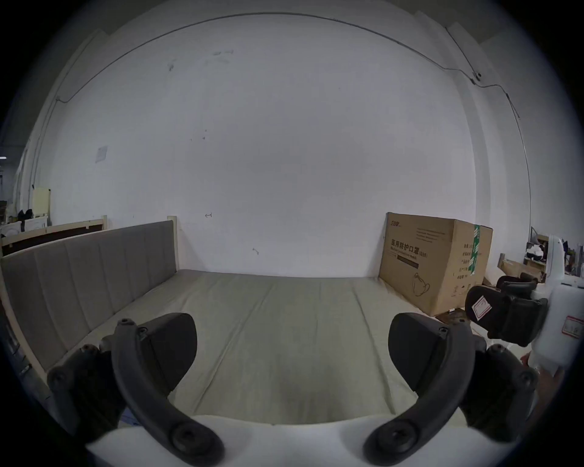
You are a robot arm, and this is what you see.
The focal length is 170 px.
How much distance separates the camera from pixel 158,146 in mm? No need to be exact. Leave out the unit.
951

What's the range from the camera to pixel 204,203 in mm? No need to be exact. Leave out the unit.
1055

Let me know whether pixel 190,256 is farther from the camera than 700 mm. True or false?
true

Tell me how far into the scene pixel 380,114 sits, measured from the camera. Report lengths in mm. No need to be exact. Leave out the unit.
1017

More than 900 mm between the camera and pixel 346,220? True or false?
true

Compute the depth of pixel 314,264 in camera coordinates. Report lengths in mm. No need to be exact. Leave out the unit.
1173

